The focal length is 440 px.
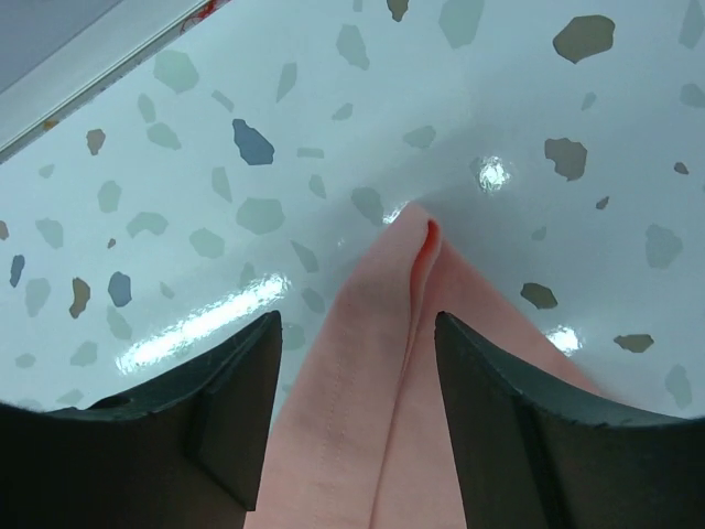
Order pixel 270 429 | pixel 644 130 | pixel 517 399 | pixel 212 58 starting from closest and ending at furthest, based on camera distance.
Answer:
pixel 517 399
pixel 644 130
pixel 212 58
pixel 270 429

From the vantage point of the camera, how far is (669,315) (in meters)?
0.15

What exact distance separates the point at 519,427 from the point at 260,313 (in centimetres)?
13.0

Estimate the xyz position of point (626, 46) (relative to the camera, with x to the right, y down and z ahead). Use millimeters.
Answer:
(88, -75, 143)

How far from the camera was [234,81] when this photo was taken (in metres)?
0.17

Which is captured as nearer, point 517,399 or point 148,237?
point 517,399

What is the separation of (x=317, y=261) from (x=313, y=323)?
2.6 centimetres

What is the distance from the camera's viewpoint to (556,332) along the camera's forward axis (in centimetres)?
16.2

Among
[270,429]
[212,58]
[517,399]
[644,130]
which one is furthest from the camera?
[270,429]

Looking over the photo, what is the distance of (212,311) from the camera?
18.5cm

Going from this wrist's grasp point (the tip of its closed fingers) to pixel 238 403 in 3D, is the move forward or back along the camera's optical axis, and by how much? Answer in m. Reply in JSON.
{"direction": "back", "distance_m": 0.052}

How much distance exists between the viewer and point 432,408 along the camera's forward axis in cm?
17.6

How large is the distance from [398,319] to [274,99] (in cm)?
9.7

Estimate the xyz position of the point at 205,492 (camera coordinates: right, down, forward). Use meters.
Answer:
(-0.028, 0.040, 0.078)

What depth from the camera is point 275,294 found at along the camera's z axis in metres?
0.18

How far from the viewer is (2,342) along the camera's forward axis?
0.21m

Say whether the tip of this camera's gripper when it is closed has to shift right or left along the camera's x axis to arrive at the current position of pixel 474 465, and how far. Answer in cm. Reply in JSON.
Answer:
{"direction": "right", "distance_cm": 2.7}

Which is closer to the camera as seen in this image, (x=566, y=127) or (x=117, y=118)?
(x=566, y=127)

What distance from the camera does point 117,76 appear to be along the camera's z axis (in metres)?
0.17

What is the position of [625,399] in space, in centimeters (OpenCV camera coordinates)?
(10.0, 4.9, 16.2)

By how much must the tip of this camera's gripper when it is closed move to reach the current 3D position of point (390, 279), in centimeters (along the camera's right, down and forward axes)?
(1.3, -1.5, 1.7)

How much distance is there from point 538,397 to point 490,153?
103 mm

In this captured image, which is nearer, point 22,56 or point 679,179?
point 679,179

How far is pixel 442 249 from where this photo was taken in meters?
0.16

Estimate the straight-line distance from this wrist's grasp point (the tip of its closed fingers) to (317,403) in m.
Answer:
0.05

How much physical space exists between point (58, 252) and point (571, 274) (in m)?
0.22

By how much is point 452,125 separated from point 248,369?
0.11 meters
